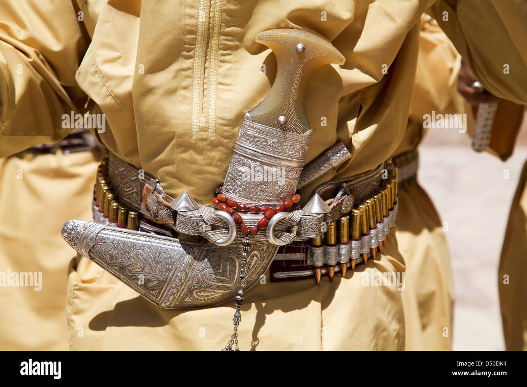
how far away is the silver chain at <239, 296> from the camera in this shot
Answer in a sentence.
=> The camera sees the silver chain at <239, 296> at a depth of 0.900 meters.
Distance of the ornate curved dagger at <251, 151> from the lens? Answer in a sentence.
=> From the lens, the ornate curved dagger at <251, 151> is about 0.869 meters away.
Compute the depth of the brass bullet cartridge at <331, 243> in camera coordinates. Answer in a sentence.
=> The distance from the camera to the brass bullet cartridge at <331, 243> comes out to 0.943 meters.
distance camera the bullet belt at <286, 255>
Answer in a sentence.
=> The distance from the camera to the bullet belt at <286, 255> comes out to 0.937 meters.
